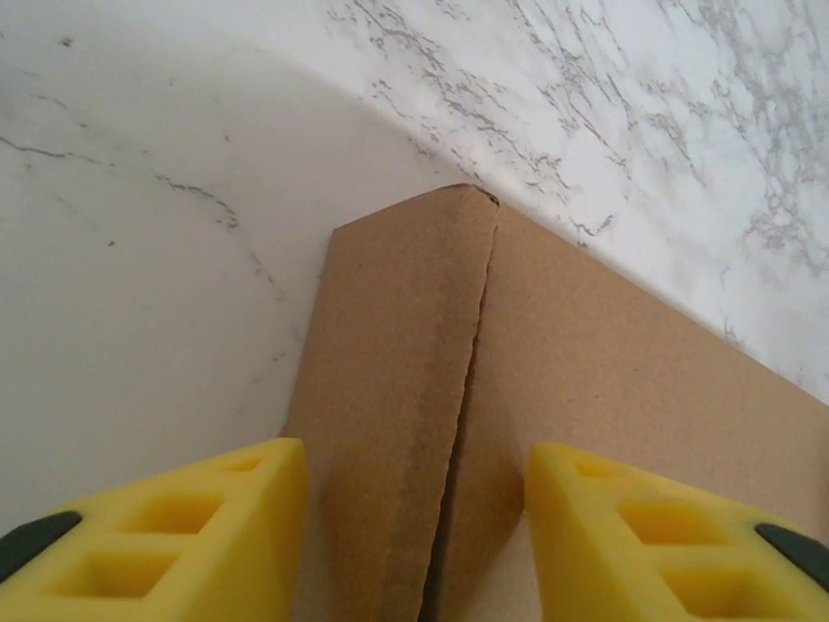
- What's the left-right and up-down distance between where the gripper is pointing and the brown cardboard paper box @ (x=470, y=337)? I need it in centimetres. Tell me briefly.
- The offset is 0.9 cm right and 2.3 cm up.
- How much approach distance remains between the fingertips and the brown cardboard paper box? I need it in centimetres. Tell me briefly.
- Looks like 1.0 cm.
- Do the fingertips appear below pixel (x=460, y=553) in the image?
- No.
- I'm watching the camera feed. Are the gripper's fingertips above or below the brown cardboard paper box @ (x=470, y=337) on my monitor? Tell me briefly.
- The gripper's fingertips appear below the brown cardboard paper box @ (x=470, y=337) in the 2D image.
